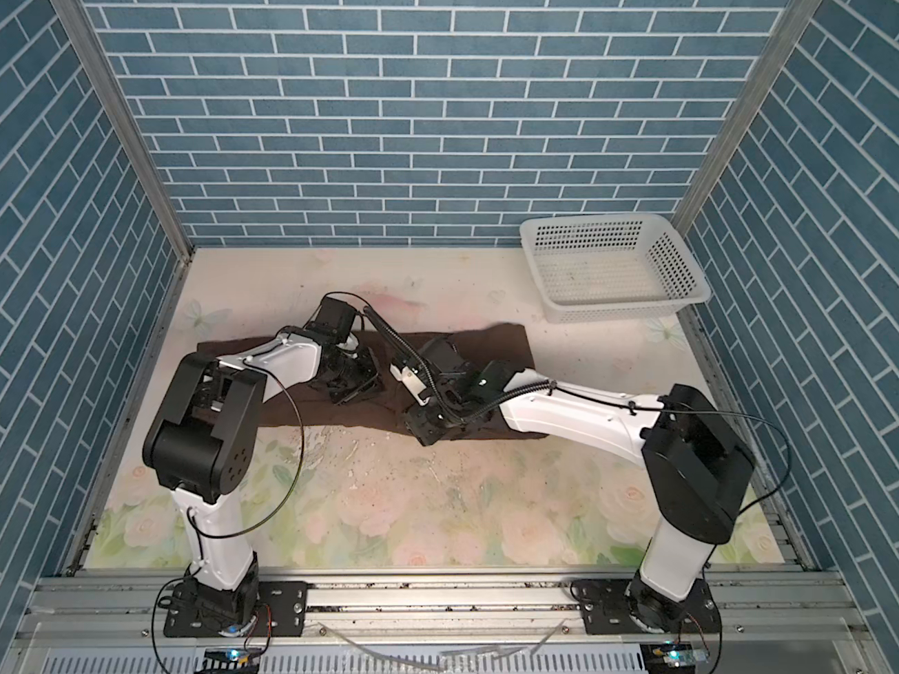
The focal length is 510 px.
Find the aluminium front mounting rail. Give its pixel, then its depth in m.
(119, 610), 0.766 m
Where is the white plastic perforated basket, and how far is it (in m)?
(593, 268), 1.200 m
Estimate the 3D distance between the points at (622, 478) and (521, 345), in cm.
29.5
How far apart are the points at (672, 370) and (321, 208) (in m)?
0.84
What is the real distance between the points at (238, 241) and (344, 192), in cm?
32.1
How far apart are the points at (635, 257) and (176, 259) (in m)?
1.12
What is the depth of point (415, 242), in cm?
126.9
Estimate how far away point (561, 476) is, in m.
0.89
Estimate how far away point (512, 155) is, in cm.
107.3
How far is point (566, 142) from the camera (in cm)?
104.7
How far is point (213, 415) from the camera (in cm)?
94.5
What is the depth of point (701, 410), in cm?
49.4
